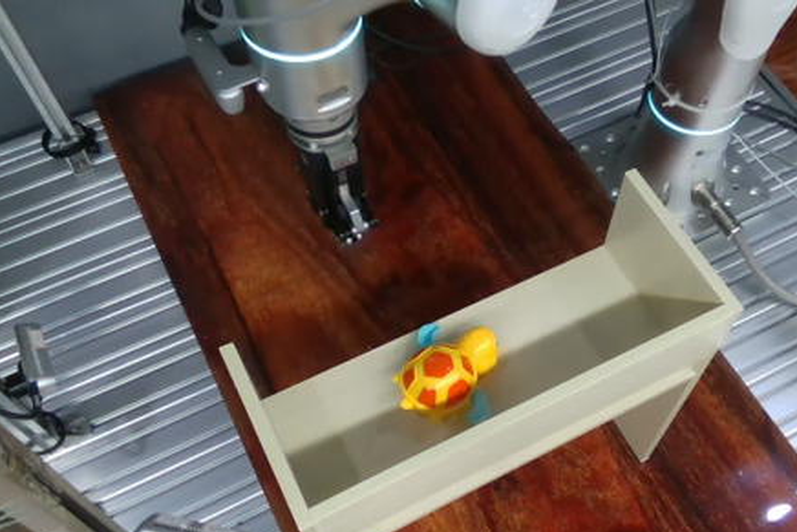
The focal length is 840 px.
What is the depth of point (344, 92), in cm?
73.0
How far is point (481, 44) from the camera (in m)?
0.644
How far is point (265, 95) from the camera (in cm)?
73.8
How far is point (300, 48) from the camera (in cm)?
67.0
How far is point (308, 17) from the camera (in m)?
0.646
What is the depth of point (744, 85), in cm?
101.6
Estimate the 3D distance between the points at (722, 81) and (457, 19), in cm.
47.7
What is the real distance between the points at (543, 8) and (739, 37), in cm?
37.0
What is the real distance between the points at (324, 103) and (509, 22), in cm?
18.5
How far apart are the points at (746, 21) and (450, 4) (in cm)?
41.8
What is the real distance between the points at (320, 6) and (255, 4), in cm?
4.9
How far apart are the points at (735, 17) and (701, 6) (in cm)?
5.1
